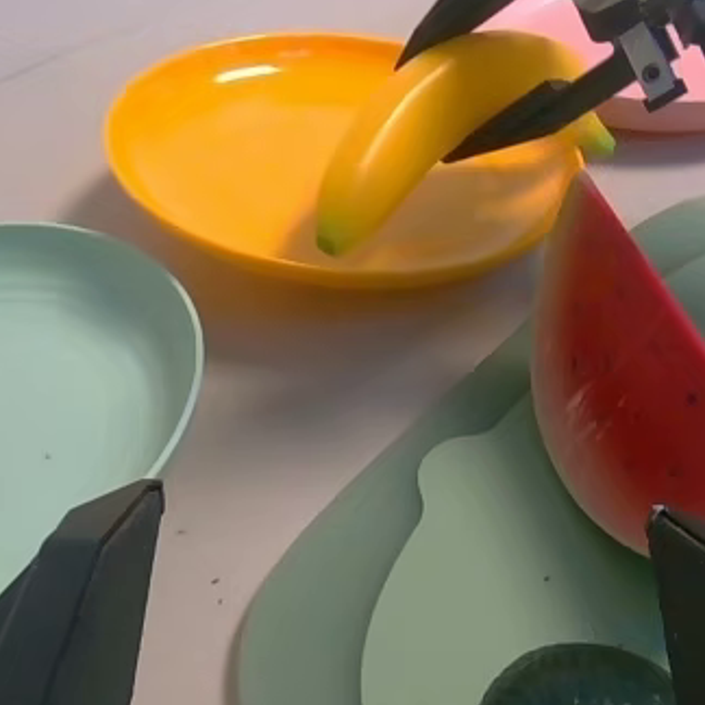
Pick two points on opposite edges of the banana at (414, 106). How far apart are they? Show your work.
Physical size ~ 3.4 cm
Opposite edges: (390, 75), (447, 149)
Size in the image = sqrt((447 - 390)**2 + (149 - 75)**2) = 93 px
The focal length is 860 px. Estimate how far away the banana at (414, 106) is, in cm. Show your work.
Distance from the camera = focal length * physical size / size in the image = 860 * 3.4 / 93 = 31.4 cm
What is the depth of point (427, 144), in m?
0.309
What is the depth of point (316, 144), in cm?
39.4
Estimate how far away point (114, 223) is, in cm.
37.7
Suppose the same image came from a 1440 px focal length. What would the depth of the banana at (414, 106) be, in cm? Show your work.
Distance from the camera = focal length * physical size / size in the image = 1440 * 3.4 / 93 = 52.6 cm
